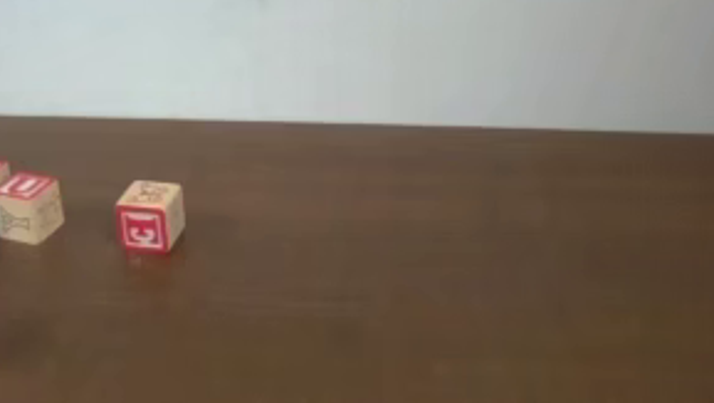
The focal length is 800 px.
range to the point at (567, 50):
61 cm
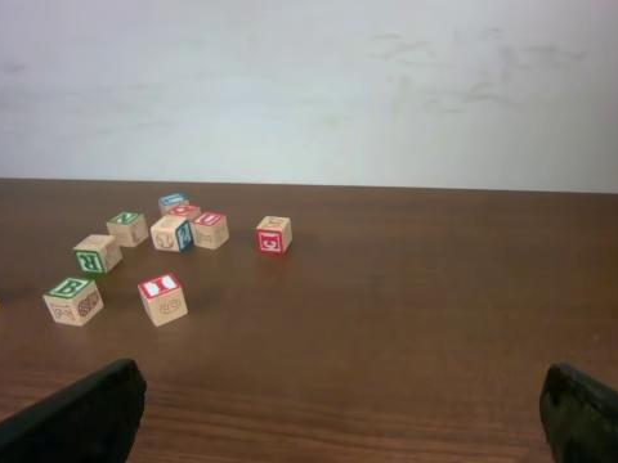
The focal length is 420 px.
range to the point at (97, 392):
8 cm
